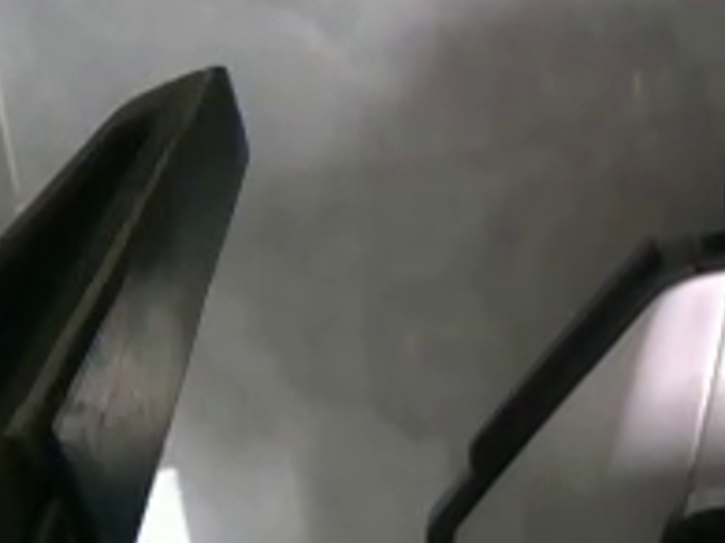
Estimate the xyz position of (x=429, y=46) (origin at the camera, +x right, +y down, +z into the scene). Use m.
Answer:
(0.038, -0.128, 0.696)

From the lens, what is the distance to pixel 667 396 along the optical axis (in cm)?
47.1

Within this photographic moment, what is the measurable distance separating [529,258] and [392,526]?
0.616 ft

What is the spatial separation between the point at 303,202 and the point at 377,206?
4.4 centimetres

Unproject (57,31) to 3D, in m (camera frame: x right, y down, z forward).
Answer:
(-0.171, -0.139, 0.736)

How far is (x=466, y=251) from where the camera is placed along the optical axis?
2.365 feet

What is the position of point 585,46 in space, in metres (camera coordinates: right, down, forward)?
(0.126, -0.128, 0.679)

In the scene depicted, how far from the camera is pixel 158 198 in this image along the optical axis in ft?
0.579

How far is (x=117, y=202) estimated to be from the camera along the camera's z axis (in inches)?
6.80

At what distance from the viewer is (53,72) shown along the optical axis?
2.435 feet

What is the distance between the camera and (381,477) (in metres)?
0.763

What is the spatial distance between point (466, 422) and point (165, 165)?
0.581 metres

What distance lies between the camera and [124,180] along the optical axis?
177mm

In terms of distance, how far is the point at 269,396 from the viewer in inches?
30.09

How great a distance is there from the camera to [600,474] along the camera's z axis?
489 mm
